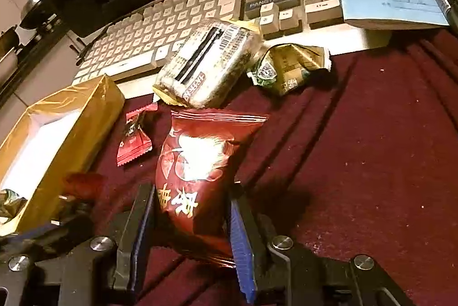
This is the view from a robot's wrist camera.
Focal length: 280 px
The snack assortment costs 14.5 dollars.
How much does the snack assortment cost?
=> 14.5 dollars
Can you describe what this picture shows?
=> A black gripper is around a shiny red snack packet on a dark red cloth, with other wrapped snacks, an open box and a keyboard nearby.
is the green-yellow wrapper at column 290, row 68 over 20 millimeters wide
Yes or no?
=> yes
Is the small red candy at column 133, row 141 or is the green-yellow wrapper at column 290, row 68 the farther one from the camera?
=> The more distant is the small red candy.
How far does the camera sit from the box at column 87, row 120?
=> Depth: 270 millimeters.
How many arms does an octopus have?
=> Eight
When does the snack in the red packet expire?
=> I can't tell from the photo.
